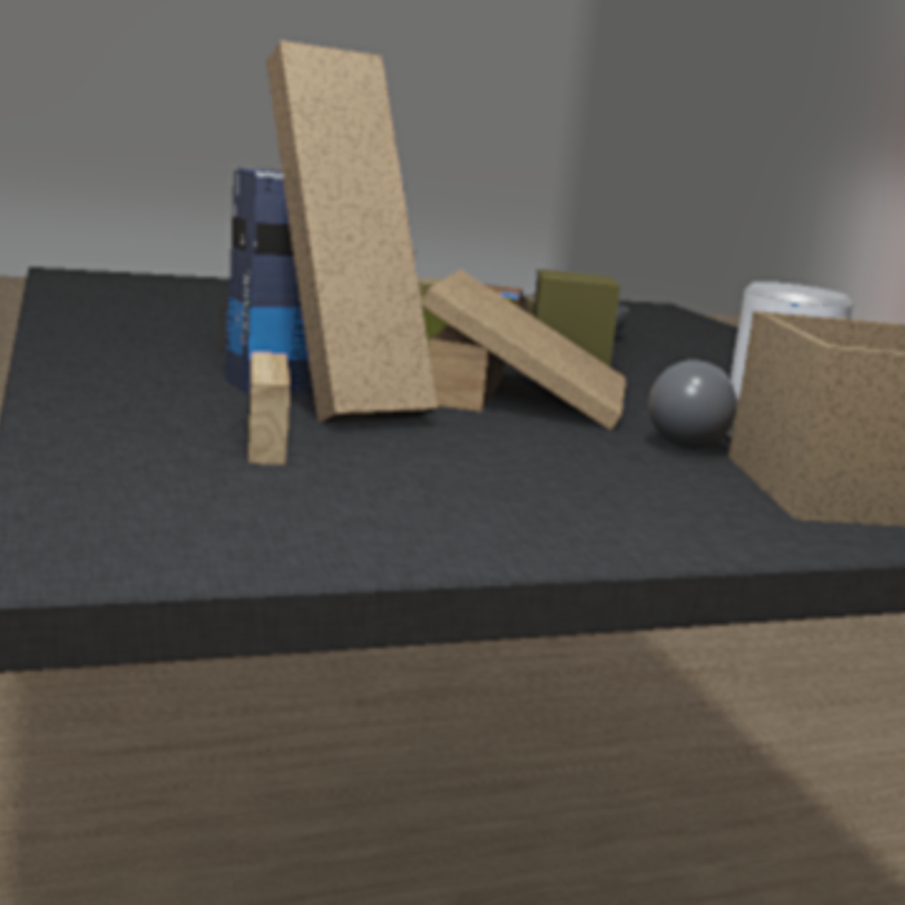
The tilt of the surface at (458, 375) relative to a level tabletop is 90 degrees.
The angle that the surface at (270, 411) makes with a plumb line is 0 degrees.
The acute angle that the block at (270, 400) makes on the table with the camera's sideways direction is 81 degrees.
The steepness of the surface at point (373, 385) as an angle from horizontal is 62 degrees.
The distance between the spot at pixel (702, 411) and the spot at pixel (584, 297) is 27.3 centimetres.
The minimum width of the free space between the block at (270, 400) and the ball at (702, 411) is 24.1 centimetres.
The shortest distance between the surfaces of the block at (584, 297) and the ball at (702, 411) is 20.8 centimetres.
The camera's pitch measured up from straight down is 74 degrees.
